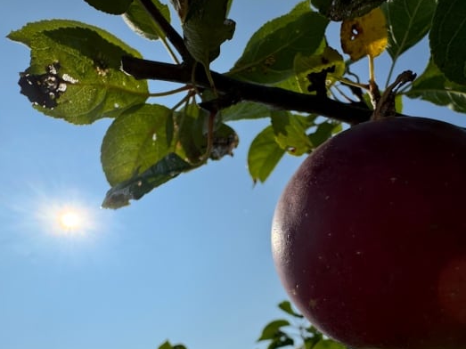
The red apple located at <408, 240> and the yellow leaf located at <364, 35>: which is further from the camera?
The yellow leaf
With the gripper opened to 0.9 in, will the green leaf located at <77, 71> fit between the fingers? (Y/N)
N
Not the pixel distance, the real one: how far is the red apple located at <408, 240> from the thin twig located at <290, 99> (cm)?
Roughly 6.4 cm
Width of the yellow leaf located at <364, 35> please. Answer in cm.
Roughly 1.7 cm
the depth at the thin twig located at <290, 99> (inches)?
Roughly 8.6 in
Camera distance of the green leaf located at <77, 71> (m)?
Roughly 0.236 m
